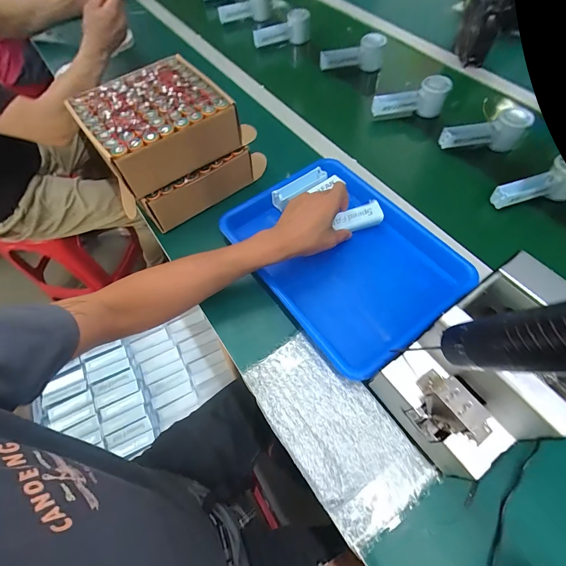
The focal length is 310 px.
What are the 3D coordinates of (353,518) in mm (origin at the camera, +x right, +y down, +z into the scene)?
(76, 251, 332)

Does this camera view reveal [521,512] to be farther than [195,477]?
No

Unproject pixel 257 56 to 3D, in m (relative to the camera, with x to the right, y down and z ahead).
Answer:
(-0.068, -0.613, 0.842)

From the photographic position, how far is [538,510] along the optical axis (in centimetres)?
32.7

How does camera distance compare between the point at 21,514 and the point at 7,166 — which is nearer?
the point at 21,514

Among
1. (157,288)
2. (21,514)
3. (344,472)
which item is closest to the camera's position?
(21,514)

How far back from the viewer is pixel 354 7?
3.792ft

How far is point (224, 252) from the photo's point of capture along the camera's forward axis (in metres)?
0.416

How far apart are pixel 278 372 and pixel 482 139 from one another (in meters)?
0.562

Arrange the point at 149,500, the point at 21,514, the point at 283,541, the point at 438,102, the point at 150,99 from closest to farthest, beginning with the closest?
the point at 21,514 → the point at 149,500 → the point at 150,99 → the point at 283,541 → the point at 438,102

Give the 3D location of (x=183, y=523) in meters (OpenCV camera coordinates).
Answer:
(-0.111, 0.267, 0.347)

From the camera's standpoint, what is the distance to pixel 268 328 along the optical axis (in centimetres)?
44.5

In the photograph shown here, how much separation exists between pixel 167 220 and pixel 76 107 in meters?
0.203

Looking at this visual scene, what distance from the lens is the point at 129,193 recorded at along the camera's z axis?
461 mm

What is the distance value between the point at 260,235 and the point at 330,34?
0.615 m

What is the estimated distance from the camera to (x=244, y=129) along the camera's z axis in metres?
0.565

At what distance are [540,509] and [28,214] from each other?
3.856 ft

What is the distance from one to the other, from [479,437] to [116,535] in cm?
32.5

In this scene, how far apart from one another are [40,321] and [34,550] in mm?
191

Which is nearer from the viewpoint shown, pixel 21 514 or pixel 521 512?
pixel 21 514

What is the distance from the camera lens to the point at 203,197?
53.0 cm

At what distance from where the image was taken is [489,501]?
335mm

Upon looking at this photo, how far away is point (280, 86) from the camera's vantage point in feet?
3.377
